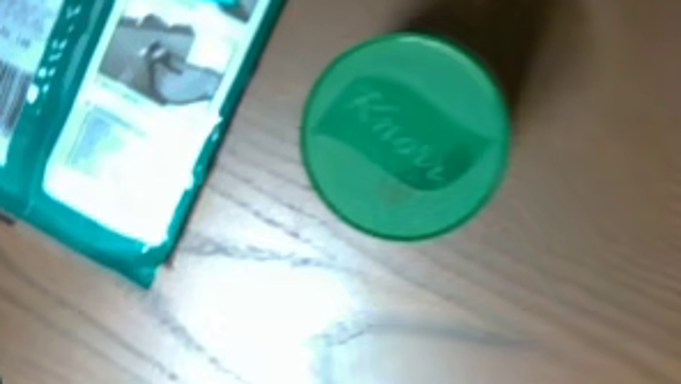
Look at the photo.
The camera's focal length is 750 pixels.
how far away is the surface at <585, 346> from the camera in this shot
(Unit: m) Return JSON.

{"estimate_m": 0.315}

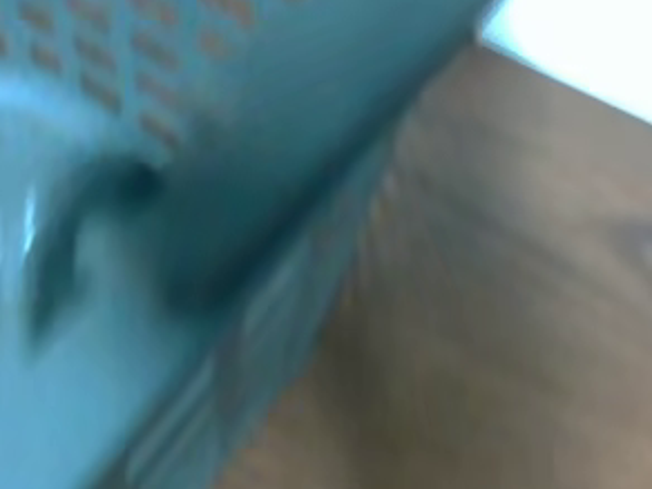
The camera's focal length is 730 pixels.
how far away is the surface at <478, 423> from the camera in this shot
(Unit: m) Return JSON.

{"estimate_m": 0.342}

